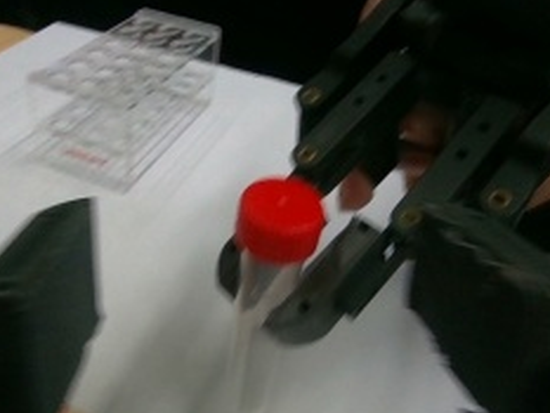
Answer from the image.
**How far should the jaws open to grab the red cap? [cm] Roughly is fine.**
2 centimetres

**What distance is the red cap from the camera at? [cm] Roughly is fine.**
12 centimetres

